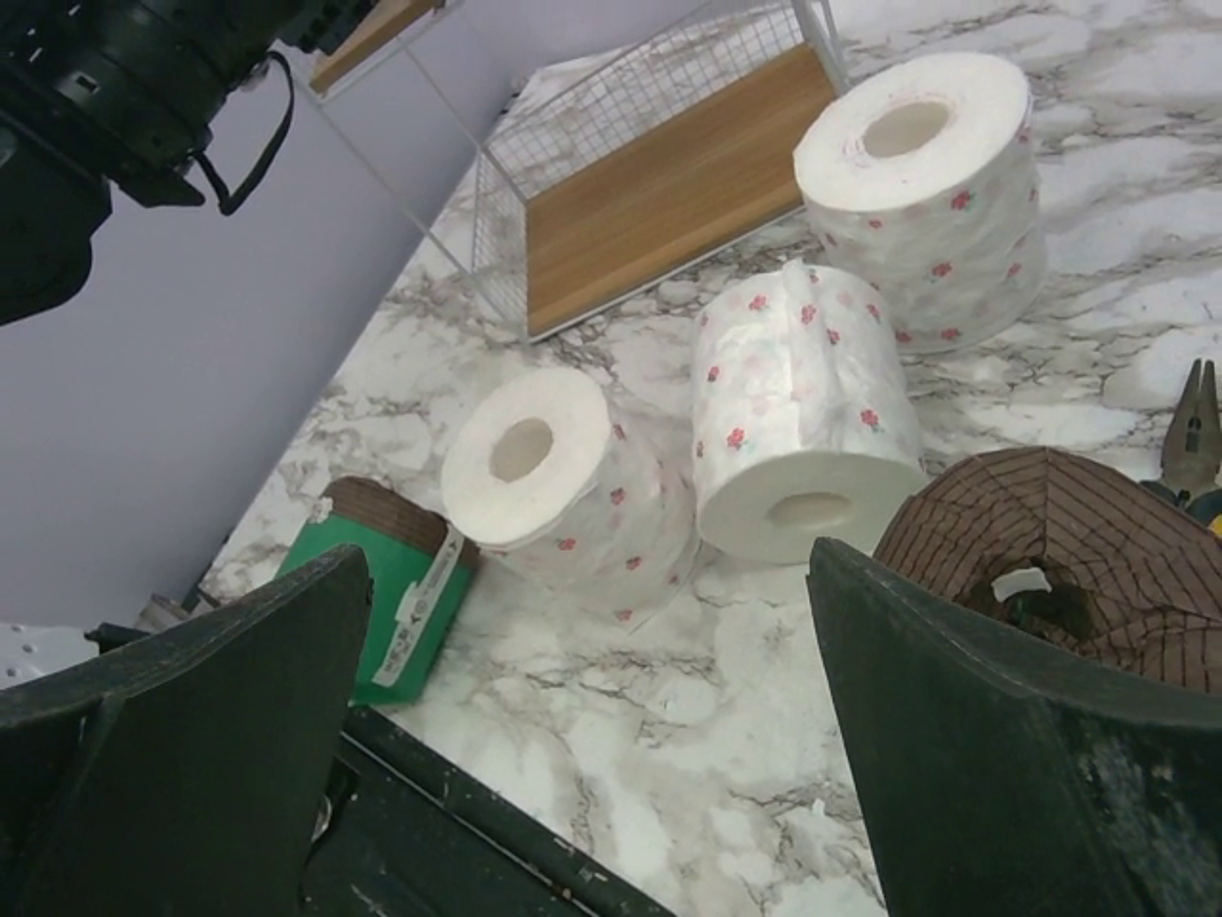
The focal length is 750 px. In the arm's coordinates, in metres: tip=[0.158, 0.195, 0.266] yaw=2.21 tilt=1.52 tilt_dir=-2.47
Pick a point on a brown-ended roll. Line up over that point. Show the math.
Brown-ended roll: at (1060, 545)
Going straight down, the gripper lands at: (897, 807)
Gap right in the picture: about 0.090 m
Gap up in the picture: about 0.042 m
Picture right, in the arm's axes = (cos(yaw), sin(yaw)) = (cos(2.21), sin(2.21)) = (-0.597, 0.803)
Picture up, in the arm's axes = (-sin(yaw), cos(yaw)) = (-0.803, -0.597)
Move = gap right * picture right + gap up * picture up = 0.090 * (-0.597, 0.803) + 0.042 * (-0.803, -0.597) = (-0.087, 0.047) m
Target = tip + move = (0.158, 0.195) + (-0.087, 0.047) = (0.071, 0.242) m
Length of the move = sqrt((-0.087)^2 + 0.047^2) = 0.099 m
Lined up to begin with (within 0.02 m)? 0.099 >= 0.02, so no
